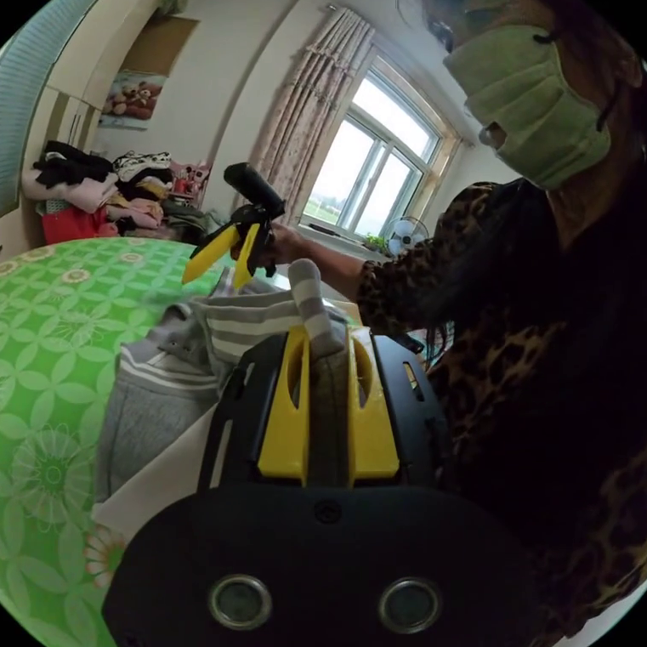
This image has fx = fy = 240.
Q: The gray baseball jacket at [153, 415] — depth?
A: 0.25 meters, roughly.
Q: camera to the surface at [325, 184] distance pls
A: About 2.57 meters from the camera.
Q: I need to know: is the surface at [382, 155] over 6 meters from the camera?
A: no
